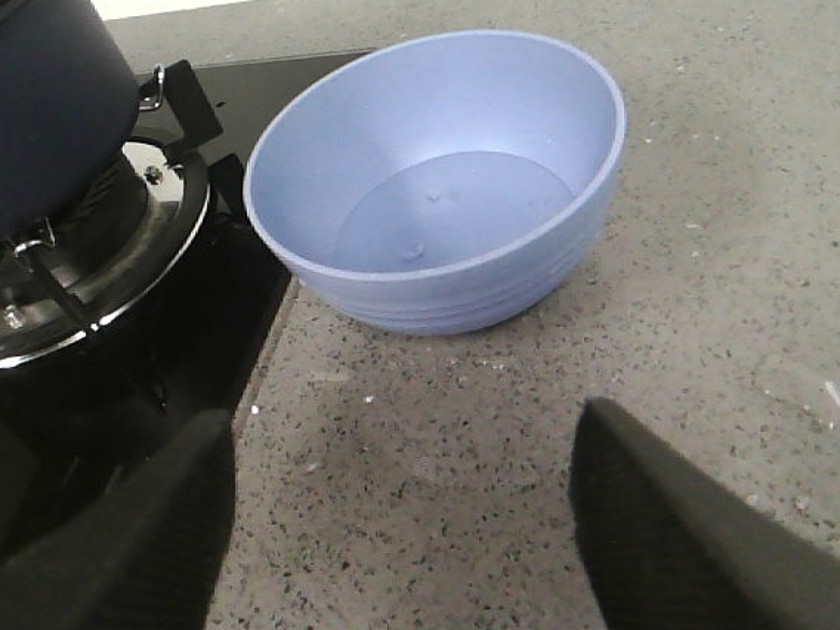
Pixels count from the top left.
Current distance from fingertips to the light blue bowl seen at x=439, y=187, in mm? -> 243
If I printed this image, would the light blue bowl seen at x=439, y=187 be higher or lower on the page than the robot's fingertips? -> higher
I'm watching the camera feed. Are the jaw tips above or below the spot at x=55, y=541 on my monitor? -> above
